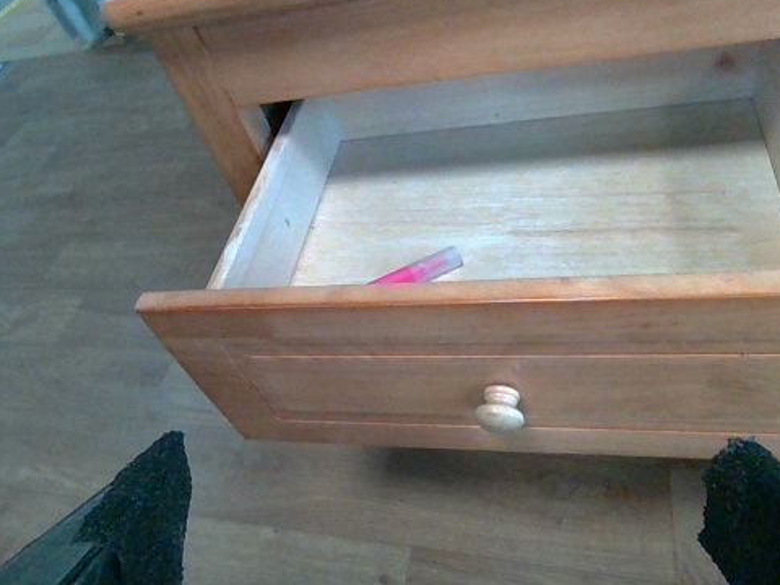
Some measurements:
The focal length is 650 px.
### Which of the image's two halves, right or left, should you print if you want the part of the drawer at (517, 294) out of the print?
Left.

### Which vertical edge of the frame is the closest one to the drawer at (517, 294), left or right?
Right.

